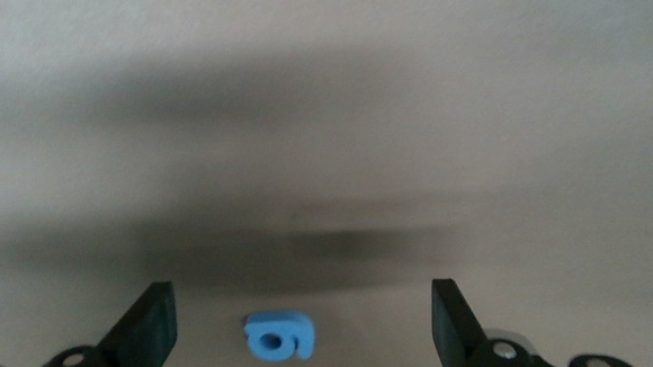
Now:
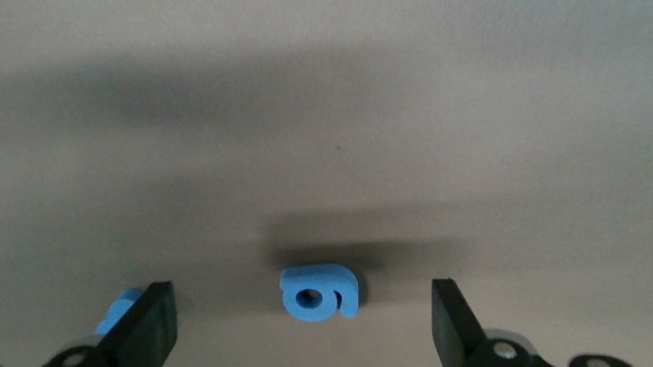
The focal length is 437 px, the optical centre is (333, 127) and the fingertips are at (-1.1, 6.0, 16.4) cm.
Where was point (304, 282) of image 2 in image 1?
[267, 327]
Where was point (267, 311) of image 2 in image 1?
[232, 351]
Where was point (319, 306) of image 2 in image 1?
[279, 348]
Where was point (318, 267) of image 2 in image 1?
[280, 313]
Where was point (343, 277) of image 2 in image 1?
[301, 323]
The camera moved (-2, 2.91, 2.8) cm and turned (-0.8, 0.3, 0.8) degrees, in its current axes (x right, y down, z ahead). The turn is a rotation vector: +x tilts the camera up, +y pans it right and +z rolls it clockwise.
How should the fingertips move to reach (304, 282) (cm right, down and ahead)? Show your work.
Match in image 1: (267, 327)
Lens distortion: small
Without the rotation = (267, 327) rotated by (0.8, -0.3, -0.8) degrees = (268, 321)
Disparity in y = 321 - 282 = 39 px
Pixels from centre = 321 - 127 = 194 px
Depth = (focal length · move down - pixels from centre · move ahead) / disparity = (437 · 2.91 - 194 · 2.8) / 39 = (1271.67 - 543.2) / 39 = 728.47 / 39 = 18.7 cm
Right of the camera = (x - centre x) · depth / focal length = (304 - 333) · 18.7 / 437 = -1.2 cm
Down from the camera = (y - centre y) · depth / focal length = (282 - 127) · 18.7 / 437 = 6.6 cm
From the fingertips = (right, down, depth) - fingertips = (-1.2, 6.6, 18.7) - (-1.1, 6.0, 16.4) = (-0.1, 0.6, 2.3) cm
Between the fingers? no
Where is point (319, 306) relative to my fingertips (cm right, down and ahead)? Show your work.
Match in image 1: (279, 348)
Lens distortion: small
Without the rotation = (279, 348) rotated by (0.8, -0.3, -0.8) degrees = (280, 341)
Disparity in x = 280 - 319 = -39 px
Pixels from centre = 280 - 333 = -53 px
Depth = (focal length · move right - pixels from centre · move ahead) / disparity = (437 · (-2) - (-53) · 2.8) / (-39) = (-874 - (-148.4)) / (-39) = -725.6 / (-39) = 18.6 cm
Right of the camera = (x - centre x) · depth / focal length = (319 - 333) · 18.6 / 437 = -0.6 cm
Down from the camera = (y - centre y) · depth / focal length = (306 - 127) · 18.6 / 437 = 7.6 cm
From the fingertips = (right, down, depth) - fingertips = (-0.6, 7.6, 18.6) - (-1.1, 6.0, 16.4) = (0.5, 1.6, 2.2) cm
Between the fingers? no
